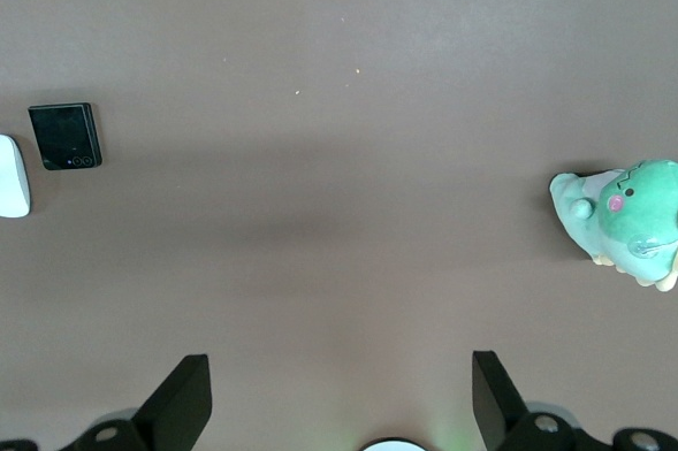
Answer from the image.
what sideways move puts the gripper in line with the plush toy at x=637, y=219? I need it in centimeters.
right 27.7 cm
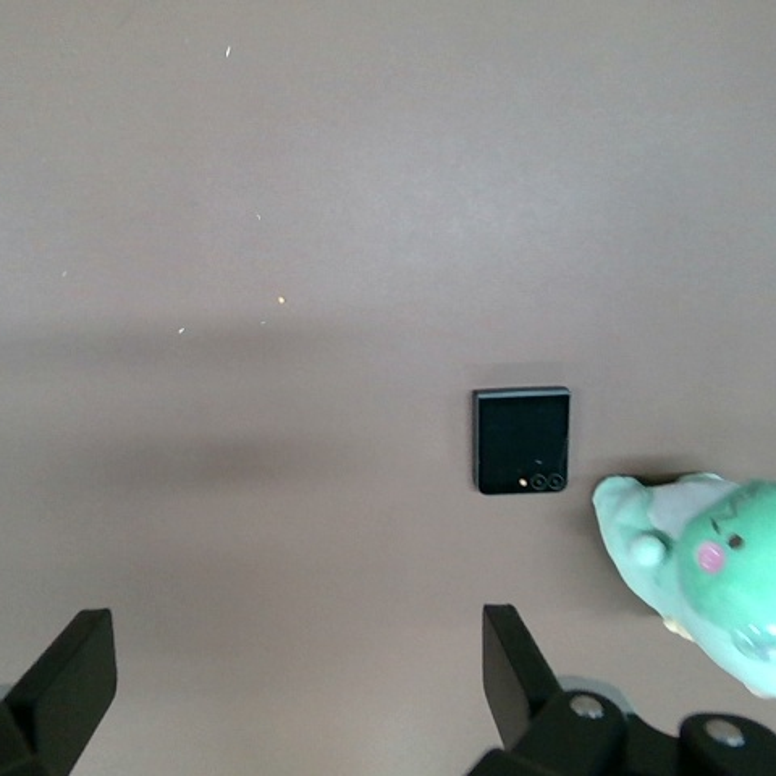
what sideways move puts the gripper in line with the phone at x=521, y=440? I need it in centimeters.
right 15.5 cm
